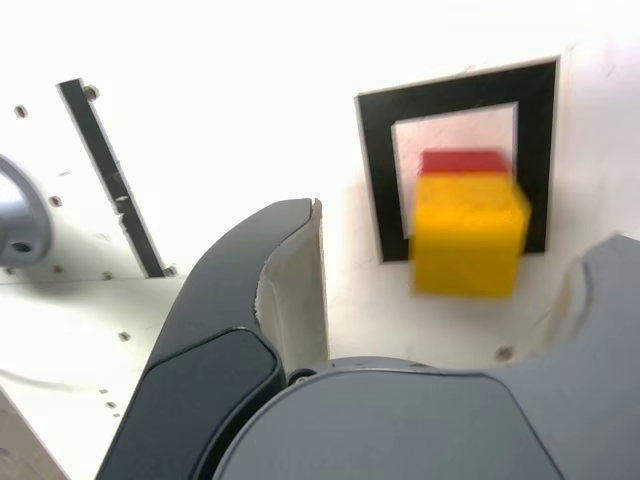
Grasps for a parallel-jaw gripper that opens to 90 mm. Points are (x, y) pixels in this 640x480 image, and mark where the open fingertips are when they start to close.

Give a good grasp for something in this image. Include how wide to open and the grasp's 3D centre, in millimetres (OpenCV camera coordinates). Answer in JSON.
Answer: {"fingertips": [[389, 218], [533, 226]], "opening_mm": 61, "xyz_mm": [63, -8, 174]}

